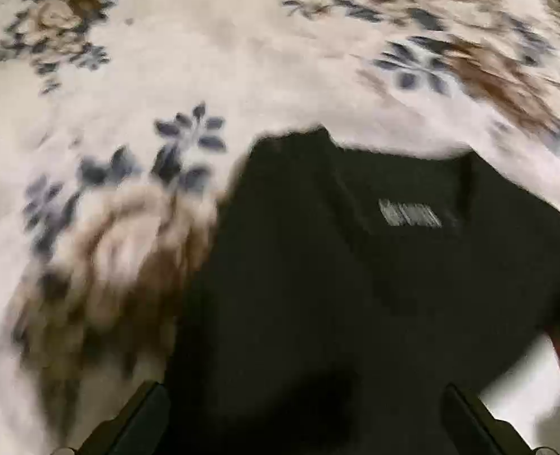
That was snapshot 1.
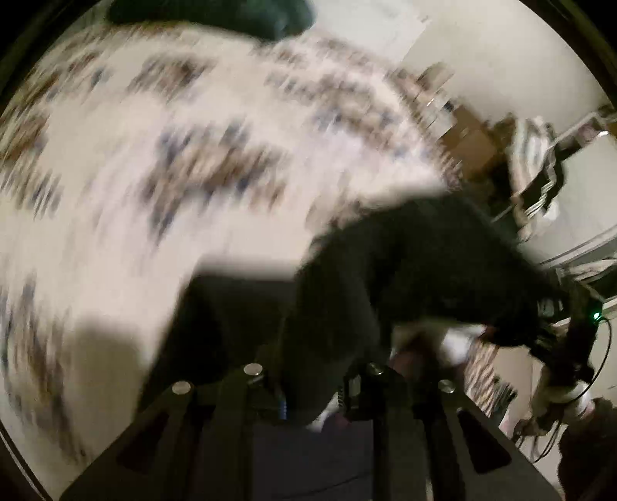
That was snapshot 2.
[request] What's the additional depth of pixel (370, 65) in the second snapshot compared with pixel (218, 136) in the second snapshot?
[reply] ~53.8 cm
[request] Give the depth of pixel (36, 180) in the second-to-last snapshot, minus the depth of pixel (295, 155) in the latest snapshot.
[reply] -15.7 cm
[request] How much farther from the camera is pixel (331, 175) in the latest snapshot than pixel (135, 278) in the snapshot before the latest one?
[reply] 18.4 cm
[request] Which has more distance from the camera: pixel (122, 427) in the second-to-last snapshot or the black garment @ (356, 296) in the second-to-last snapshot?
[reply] the black garment @ (356, 296) in the second-to-last snapshot
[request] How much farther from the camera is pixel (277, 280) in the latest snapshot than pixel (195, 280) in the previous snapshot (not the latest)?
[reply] 6.5 cm
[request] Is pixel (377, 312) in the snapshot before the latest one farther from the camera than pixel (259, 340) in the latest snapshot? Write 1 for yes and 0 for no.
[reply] 0
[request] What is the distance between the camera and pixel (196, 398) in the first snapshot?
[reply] ~15.8 cm
